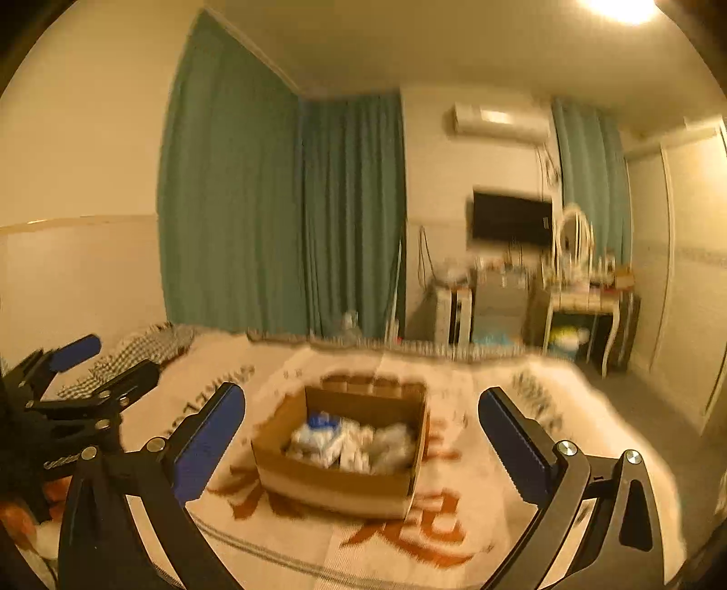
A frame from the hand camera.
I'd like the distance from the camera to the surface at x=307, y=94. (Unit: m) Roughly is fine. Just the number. 2.07
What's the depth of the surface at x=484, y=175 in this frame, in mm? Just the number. 1955
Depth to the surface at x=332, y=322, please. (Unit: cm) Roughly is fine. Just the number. 251
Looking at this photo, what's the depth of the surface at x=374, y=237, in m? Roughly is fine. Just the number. 2.31
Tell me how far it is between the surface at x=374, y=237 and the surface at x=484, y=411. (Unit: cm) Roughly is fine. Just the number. 229
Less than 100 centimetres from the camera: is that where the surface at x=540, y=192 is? no
